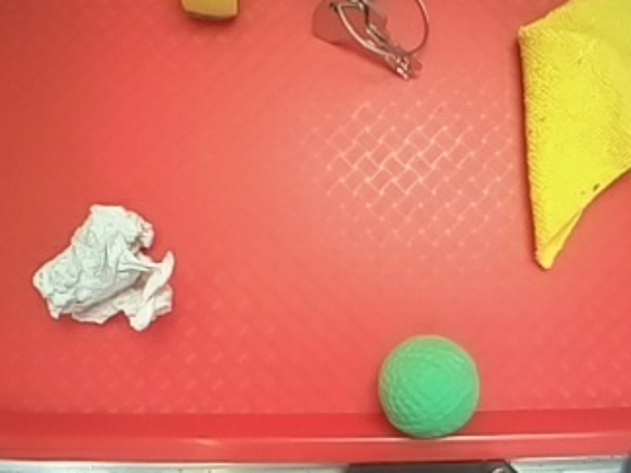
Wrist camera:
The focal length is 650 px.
Should a centred tool travel away from or towards the right side of the frame to grab the folded yellow cloth @ 618,86?
towards
Measuring x from the photo's centre, increasing to the left, is the dimpled green ball's horizontal error positive or negative?
negative
